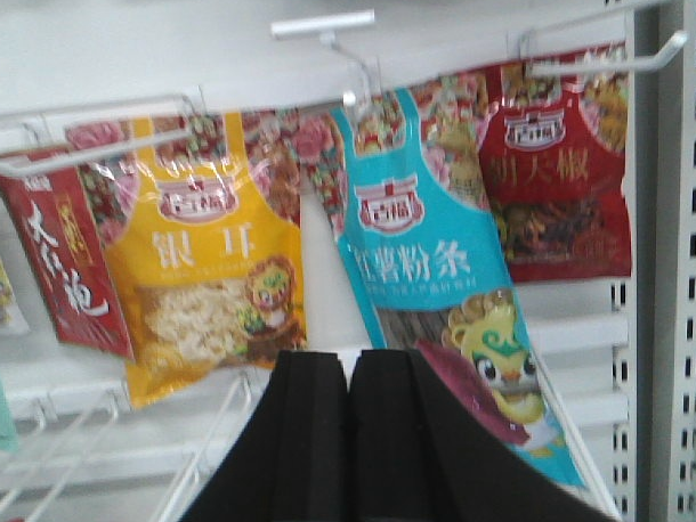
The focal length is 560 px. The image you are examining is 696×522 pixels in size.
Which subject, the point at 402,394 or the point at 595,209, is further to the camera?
the point at 595,209

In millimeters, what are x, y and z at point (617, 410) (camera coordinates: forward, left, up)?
(625, -293, -163)

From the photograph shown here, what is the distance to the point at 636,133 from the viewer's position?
0.573m

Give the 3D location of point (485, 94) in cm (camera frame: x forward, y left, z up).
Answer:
(49.3, -12.0, 14.7)

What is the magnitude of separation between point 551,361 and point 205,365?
368 millimetres

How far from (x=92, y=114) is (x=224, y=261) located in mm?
185

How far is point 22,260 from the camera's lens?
58.9 centimetres

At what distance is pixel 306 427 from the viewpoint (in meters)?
0.092

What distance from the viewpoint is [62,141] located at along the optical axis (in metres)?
0.529

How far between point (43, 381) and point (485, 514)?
692mm

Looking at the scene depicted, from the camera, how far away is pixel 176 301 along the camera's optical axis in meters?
0.529

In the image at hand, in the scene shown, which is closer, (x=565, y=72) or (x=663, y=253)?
(x=565, y=72)

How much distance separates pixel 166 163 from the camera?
0.498 metres

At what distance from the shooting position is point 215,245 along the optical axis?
0.513 metres

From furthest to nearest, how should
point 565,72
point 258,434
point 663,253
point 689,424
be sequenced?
point 689,424 > point 663,253 > point 565,72 > point 258,434

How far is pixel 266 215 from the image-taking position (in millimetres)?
524

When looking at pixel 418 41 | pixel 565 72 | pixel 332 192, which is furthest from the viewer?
pixel 332 192

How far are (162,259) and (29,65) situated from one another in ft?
0.747

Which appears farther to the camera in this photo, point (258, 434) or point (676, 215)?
point (676, 215)

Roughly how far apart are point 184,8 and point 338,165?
0.199 meters

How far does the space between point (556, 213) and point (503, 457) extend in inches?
18.06

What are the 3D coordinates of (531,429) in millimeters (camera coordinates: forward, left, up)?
(479, -152, -140)

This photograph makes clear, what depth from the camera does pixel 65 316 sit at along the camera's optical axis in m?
0.579
